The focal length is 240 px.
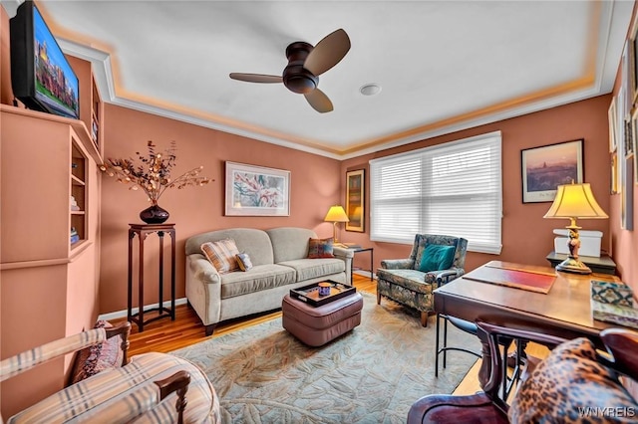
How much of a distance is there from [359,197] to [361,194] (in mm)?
77

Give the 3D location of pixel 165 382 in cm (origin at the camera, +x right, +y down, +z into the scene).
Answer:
(-54, 61, 85)

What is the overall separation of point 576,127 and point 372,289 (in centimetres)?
313

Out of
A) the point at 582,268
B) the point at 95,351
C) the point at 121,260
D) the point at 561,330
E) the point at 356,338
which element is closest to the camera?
the point at 561,330

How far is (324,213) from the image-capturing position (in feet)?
16.1

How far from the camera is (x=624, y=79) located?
62.7 inches

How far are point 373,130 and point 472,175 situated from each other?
5.26ft

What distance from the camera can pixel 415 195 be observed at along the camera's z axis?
3.95m

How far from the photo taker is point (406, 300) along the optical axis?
108 inches

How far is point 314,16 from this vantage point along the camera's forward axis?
1632mm

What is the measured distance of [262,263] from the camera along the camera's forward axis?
3539 mm

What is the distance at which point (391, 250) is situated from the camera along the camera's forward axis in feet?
14.0

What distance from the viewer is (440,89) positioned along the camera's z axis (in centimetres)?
258

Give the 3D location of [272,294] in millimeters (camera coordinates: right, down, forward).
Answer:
(-564, 1000, 2914)

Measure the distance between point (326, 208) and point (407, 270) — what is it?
223 centimetres

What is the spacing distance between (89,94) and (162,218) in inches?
49.7

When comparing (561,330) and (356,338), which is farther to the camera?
(356,338)

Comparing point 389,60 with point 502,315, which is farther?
point 389,60

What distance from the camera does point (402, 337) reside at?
7.70 ft

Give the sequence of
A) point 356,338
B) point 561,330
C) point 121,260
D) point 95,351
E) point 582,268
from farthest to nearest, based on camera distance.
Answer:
point 121,260 → point 356,338 → point 582,268 → point 95,351 → point 561,330

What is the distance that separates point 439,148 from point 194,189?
3.58 metres

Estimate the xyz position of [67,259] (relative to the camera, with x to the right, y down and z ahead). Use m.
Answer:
(-1.24, 0.23, 1.18)

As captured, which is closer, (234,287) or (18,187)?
(18,187)
